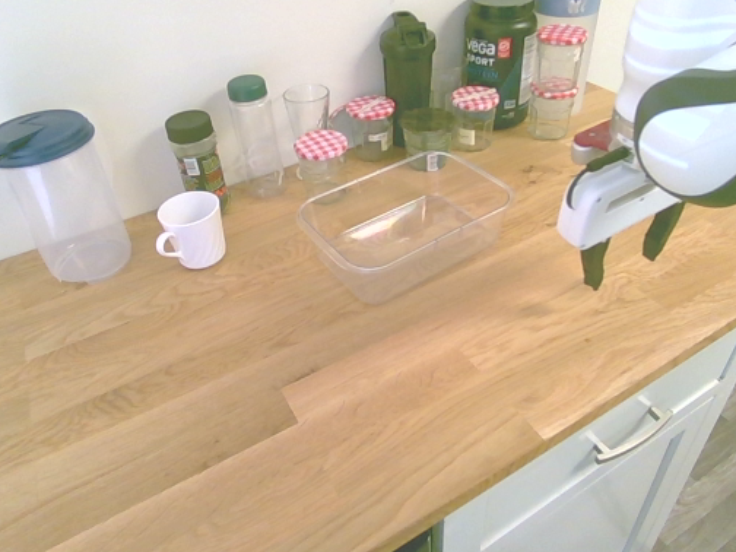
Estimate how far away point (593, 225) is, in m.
0.562
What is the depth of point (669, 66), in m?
0.469
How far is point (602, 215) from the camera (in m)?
0.559
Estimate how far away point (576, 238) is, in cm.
56.6
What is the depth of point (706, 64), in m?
0.402
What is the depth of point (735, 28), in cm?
43.6
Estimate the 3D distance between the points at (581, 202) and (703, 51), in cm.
15.9
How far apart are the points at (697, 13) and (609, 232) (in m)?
0.222
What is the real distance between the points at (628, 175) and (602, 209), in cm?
3.9
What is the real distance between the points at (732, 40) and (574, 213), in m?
0.191
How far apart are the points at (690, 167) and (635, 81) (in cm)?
13.7
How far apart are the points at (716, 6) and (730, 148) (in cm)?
13.4
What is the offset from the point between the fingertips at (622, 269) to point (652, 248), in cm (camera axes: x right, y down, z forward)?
3.4, -2.4, 0.0
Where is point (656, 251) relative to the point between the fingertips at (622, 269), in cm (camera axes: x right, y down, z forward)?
3.7, -2.1, -0.5
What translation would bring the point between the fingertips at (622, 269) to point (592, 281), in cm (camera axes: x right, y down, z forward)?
-4.4, 1.2, -2.1
